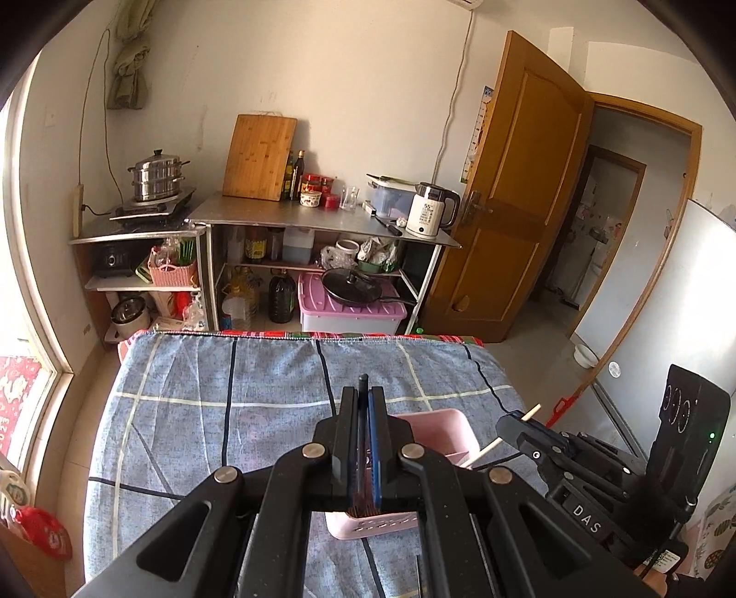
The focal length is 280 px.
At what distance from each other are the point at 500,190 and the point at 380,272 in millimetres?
809

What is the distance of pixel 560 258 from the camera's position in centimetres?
277.4

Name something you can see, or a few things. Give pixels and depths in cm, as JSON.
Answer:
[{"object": "white kettle", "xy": [430, 212], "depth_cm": 113.1}, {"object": "steel counter", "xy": [276, 214], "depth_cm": 109.6}]

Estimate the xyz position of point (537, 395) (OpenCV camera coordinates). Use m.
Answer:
(1.171, 0.501, 1.626)

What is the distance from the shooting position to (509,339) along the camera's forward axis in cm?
209.7

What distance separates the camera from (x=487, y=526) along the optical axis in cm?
5.8

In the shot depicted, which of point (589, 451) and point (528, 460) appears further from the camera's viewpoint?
point (528, 460)

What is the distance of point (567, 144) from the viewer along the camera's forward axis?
1074 mm

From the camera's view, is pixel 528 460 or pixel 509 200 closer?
pixel 528 460

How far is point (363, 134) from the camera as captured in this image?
1245 mm

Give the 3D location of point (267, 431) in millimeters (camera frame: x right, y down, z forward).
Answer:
(-140, 156, 367)

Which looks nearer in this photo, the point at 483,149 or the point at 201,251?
the point at 201,251

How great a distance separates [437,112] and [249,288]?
1453 millimetres

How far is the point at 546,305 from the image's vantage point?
2.945 metres

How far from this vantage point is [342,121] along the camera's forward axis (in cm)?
118.0

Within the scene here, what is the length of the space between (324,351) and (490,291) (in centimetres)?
143.8

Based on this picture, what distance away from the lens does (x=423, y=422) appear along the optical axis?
0.957 ft

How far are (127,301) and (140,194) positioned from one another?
585 millimetres
